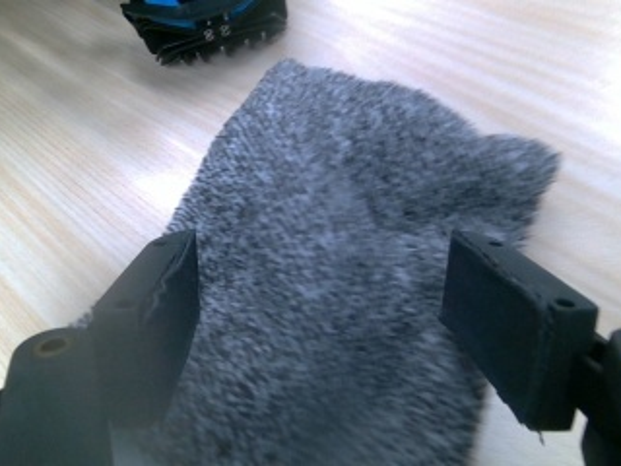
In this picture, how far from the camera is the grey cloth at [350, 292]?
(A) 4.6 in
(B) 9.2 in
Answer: (A) 4.6 in
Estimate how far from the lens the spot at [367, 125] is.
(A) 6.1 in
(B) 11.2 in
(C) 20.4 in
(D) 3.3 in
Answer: (A) 6.1 in
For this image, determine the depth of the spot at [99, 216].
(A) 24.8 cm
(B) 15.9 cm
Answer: (B) 15.9 cm
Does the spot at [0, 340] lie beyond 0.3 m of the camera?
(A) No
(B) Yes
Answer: (A) No
